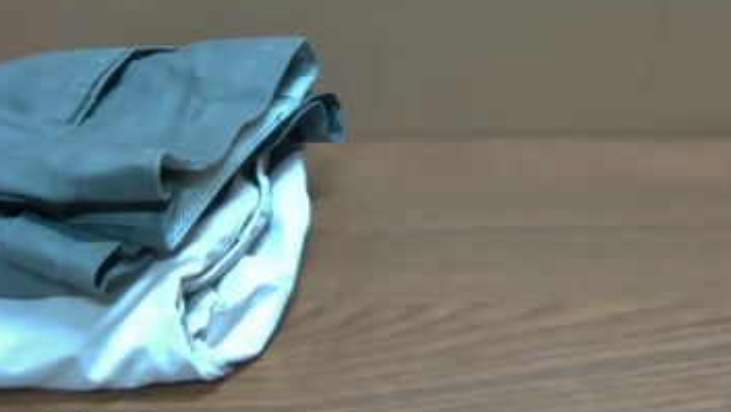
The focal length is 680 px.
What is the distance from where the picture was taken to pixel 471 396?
13.30 inches

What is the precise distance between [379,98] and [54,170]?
34.1 cm

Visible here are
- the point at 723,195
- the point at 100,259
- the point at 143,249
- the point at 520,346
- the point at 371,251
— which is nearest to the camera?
the point at 100,259

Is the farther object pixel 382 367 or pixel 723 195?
pixel 723 195

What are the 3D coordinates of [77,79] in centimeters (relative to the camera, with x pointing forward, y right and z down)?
(43.2, -17.6, -7.8)

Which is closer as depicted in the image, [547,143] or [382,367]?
[382,367]

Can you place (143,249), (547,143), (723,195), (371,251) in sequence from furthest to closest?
(547,143) > (723,195) > (371,251) > (143,249)

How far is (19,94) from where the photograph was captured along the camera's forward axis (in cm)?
42.8

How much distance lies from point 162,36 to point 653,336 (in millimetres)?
460

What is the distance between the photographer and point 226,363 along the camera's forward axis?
35.0 cm

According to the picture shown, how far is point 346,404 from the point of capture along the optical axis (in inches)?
13.26

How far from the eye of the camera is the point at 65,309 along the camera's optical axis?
1.102 ft

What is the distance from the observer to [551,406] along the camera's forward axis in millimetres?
327

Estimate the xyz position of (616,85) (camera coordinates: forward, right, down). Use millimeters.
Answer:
(600, 230, -110)

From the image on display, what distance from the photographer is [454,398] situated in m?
0.337

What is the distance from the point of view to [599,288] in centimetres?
41.3

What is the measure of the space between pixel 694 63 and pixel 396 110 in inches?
10.81

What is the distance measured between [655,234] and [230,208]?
29.3 cm

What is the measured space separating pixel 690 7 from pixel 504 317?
1.170ft

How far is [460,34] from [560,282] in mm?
259

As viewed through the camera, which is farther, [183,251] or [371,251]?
[371,251]

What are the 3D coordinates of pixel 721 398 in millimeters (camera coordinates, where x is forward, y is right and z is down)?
(325, 182, 98)

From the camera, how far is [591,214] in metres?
0.495
